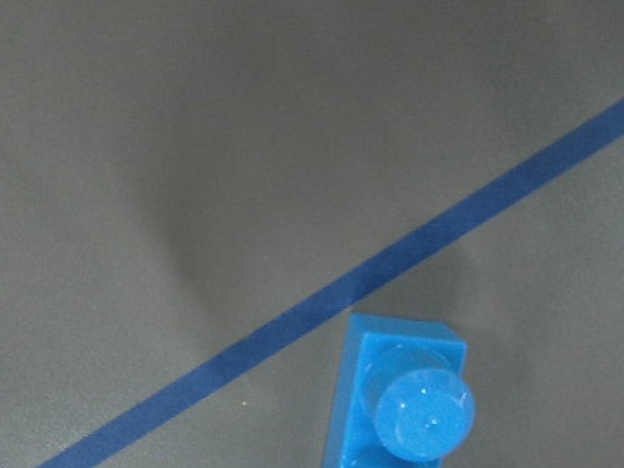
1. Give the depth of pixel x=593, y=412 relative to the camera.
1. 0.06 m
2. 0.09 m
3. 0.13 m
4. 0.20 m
4
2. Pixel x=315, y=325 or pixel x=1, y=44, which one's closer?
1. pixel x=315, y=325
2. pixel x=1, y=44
2
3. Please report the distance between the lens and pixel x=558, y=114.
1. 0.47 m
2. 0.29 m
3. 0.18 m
3
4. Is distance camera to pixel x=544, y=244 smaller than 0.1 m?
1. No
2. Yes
1
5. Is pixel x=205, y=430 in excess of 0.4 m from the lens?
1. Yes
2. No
2
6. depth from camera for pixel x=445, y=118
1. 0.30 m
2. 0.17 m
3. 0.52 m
2
